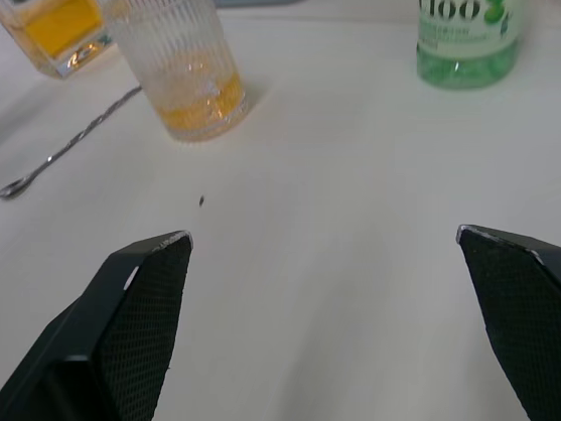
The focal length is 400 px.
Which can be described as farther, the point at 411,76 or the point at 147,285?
the point at 411,76

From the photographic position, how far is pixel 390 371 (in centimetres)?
15.2

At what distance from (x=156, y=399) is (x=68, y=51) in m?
0.444

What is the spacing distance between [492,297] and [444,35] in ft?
0.663

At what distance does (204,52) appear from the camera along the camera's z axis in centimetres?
25.3

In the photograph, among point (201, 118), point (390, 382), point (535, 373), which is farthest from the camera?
point (201, 118)

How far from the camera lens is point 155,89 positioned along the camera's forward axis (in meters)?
0.267

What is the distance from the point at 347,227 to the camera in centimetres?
20.5

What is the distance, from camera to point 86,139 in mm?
330

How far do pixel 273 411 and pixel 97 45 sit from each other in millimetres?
433

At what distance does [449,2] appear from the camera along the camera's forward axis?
0.726ft

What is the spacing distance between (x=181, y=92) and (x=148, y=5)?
63mm

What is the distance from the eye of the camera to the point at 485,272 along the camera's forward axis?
0.090 metres

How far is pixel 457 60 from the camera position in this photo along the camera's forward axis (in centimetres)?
24.3

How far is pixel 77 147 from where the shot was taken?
32.4 cm

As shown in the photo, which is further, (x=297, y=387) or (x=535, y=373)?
(x=297, y=387)

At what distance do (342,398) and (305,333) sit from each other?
0.031 metres

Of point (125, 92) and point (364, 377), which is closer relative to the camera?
point (364, 377)

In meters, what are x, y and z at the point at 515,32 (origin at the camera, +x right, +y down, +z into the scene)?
(0.144, -0.109, 0.237)

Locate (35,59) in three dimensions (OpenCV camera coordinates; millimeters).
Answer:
(-263, -161, 423)

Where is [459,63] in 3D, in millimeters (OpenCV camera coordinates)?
(112, -92, 243)

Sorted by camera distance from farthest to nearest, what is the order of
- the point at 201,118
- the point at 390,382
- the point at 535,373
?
the point at 201,118, the point at 390,382, the point at 535,373

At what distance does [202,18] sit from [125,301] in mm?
223
